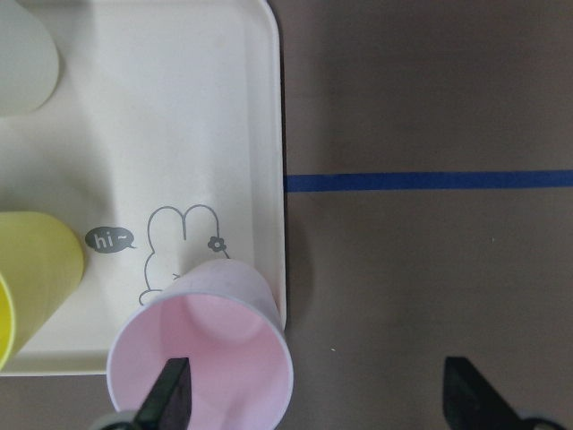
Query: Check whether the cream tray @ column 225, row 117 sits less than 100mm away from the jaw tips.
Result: No
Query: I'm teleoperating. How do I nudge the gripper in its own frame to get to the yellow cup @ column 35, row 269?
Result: Left 128mm, up 30mm, forward 32mm
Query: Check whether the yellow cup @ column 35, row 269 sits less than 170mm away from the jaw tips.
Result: Yes
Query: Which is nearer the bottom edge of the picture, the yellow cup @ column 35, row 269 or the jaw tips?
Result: The jaw tips
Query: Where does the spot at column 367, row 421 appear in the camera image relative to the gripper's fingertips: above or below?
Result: Below
